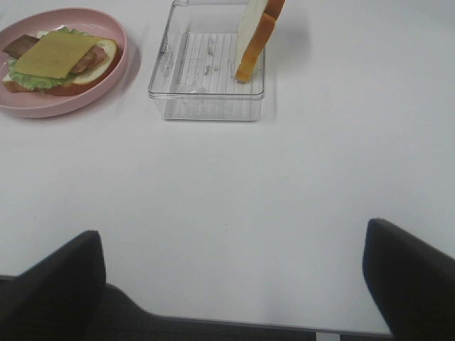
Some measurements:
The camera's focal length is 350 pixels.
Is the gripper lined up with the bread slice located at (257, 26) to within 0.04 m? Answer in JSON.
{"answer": false}
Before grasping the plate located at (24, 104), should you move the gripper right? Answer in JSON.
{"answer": false}
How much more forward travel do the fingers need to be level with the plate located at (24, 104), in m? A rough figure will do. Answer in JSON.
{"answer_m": 0.35}
